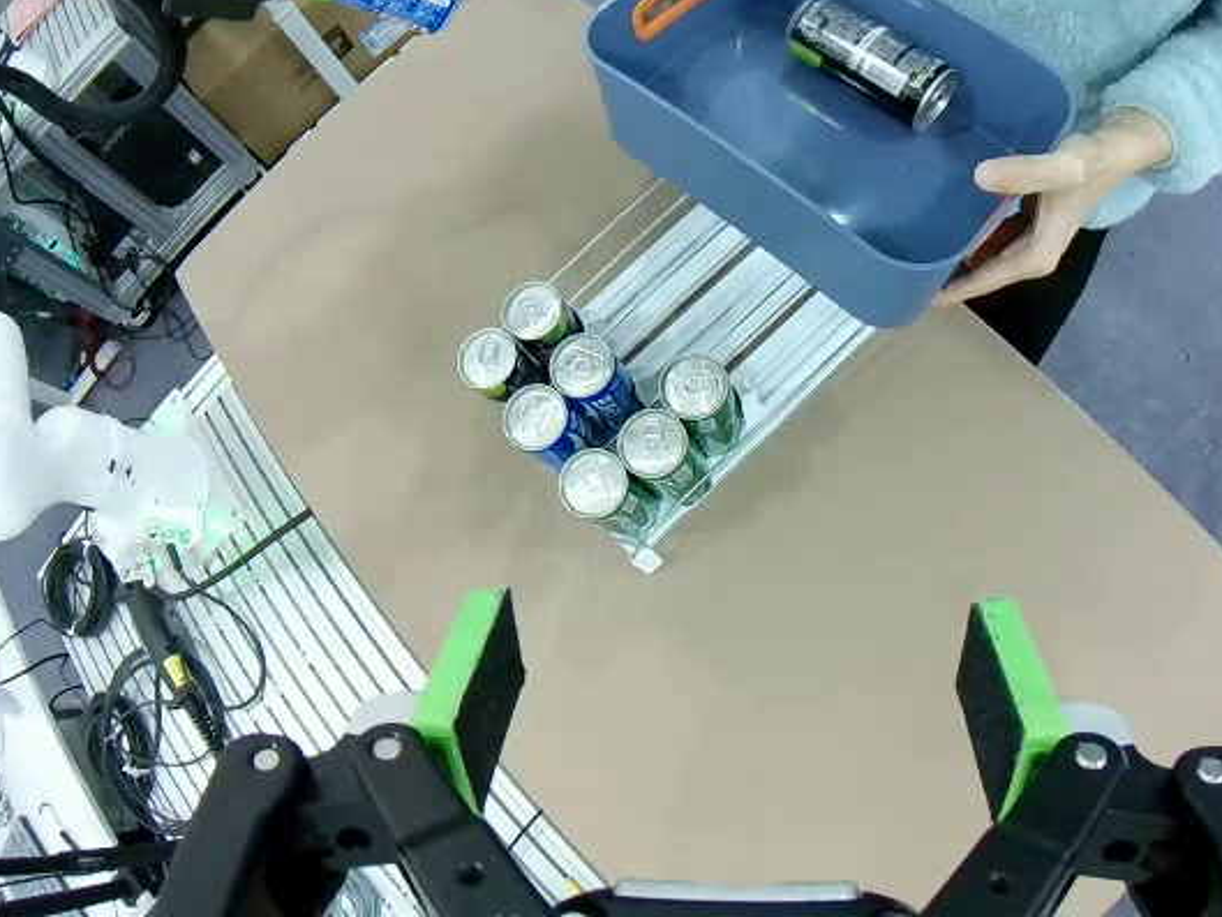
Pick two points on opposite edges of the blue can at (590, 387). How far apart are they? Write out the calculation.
Actual span ~ 4.7 cm
Opposite edges: (570, 403), (620, 366)
Span in the image = sqrt((620 - 570)**2 + (403 - 366)**2) = 62 px
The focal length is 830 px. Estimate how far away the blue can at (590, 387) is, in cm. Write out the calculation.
Depth = focal length * actual span / span in the image = 830 * 4.7 / 62 = 62.9 cm
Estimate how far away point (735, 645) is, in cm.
69.1
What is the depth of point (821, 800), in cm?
64.5
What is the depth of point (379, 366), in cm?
80.6
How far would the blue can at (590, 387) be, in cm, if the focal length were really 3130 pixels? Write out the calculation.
Depth = focal length * actual span / span in the image = 3130 * 4.7 / 62 = 237.3 cm
